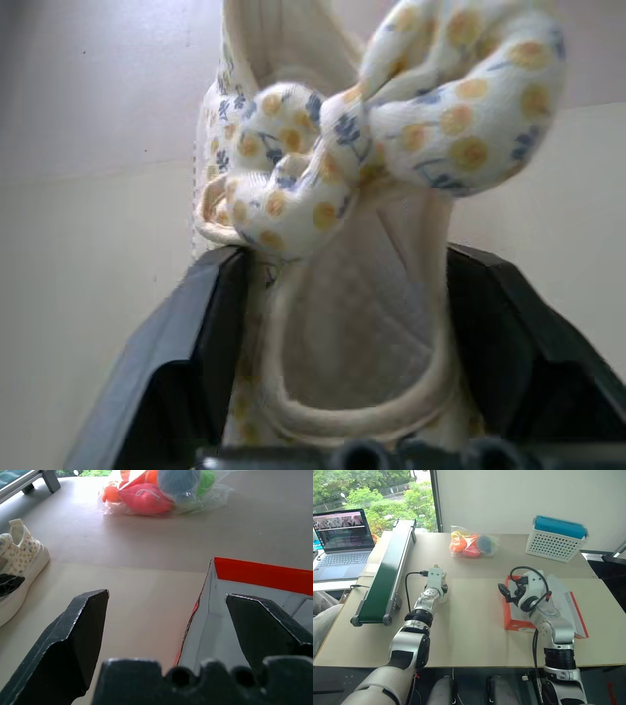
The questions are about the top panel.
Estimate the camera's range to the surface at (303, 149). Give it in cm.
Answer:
8.0 cm
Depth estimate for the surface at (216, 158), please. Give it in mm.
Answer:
98 mm
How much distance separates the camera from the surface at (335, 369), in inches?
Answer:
3.4 in
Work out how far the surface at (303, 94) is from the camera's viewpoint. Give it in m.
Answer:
0.080 m
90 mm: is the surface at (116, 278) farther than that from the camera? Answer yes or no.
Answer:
Yes
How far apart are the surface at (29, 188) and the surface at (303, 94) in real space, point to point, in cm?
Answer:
13.0 cm
